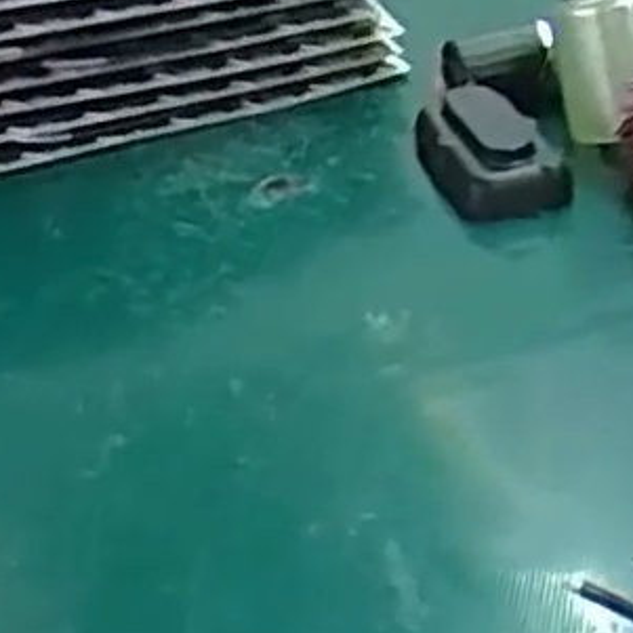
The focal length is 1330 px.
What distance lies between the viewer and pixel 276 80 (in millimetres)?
717

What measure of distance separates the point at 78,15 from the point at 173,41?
0.05 meters

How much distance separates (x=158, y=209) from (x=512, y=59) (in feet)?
0.62

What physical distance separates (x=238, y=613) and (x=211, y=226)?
255 millimetres

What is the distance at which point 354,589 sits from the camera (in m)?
0.39

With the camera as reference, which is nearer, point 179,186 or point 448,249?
point 448,249

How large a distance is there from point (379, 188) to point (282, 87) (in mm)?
112

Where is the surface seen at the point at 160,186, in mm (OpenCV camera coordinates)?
(-76, -64, 658)

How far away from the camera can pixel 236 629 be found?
386 millimetres

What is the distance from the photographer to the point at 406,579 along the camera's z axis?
0.39m

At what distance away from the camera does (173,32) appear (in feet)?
2.27

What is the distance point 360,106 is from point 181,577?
370 millimetres

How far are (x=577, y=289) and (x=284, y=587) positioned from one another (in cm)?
23.6

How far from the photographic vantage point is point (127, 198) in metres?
0.65

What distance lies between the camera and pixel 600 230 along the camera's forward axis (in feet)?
1.85

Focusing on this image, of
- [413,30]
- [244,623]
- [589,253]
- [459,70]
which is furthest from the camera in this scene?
[413,30]

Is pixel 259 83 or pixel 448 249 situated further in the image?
pixel 259 83

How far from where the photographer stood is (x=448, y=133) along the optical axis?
60.6cm

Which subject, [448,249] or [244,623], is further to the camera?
[448,249]

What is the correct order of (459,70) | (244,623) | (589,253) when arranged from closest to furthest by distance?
(244,623), (589,253), (459,70)

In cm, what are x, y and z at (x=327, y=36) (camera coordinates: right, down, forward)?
(0.6, -15.0, 71.0)

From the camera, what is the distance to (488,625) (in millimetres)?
370

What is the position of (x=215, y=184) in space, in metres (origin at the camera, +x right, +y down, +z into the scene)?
(-0.049, -0.065, 0.654)
